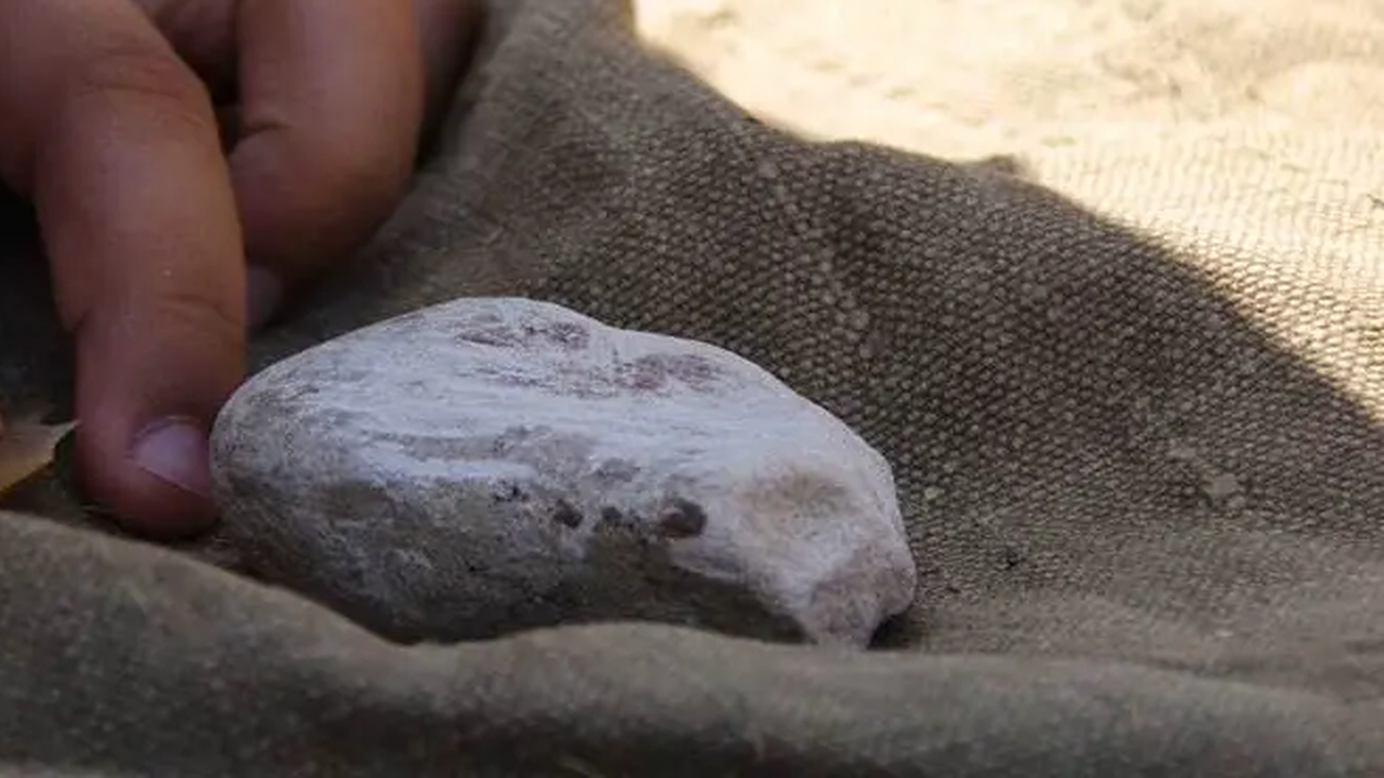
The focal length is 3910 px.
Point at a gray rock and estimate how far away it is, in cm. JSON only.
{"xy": [556, 483], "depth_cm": 44.5}
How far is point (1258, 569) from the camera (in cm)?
47.2
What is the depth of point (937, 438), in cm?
50.7
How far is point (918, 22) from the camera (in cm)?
65.7
